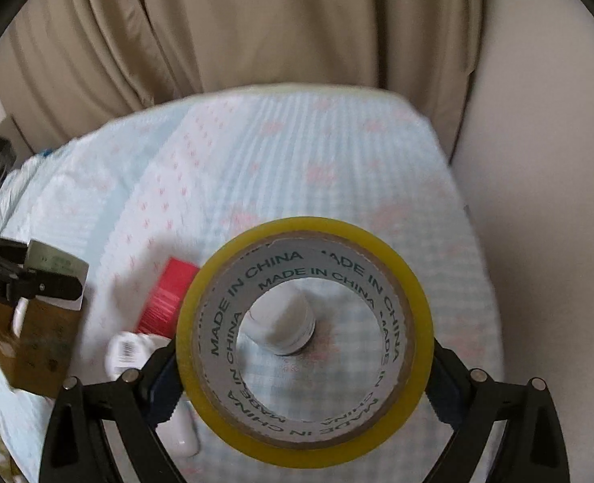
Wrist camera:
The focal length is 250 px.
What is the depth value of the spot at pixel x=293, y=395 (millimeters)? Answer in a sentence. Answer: From where the picture was taken, the spot at pixel x=293, y=395 is about 180 mm away.
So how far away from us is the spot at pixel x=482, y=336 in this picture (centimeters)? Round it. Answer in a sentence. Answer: The camera is separated from the spot at pixel x=482, y=336 by 18 cm.
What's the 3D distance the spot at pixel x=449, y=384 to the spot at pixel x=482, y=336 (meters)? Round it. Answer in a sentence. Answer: The spot at pixel x=482, y=336 lies at a distance from the spot at pixel x=449, y=384 of about 0.19 m.
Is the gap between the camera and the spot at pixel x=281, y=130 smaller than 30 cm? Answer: Nope
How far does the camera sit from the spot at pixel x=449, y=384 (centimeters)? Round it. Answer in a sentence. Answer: Seen from the camera, the spot at pixel x=449, y=384 lies at a depth of 6 cm.
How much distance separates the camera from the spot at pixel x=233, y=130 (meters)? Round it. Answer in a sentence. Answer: The estimated depth of the spot at pixel x=233, y=130 from the camera is 0.41 m.
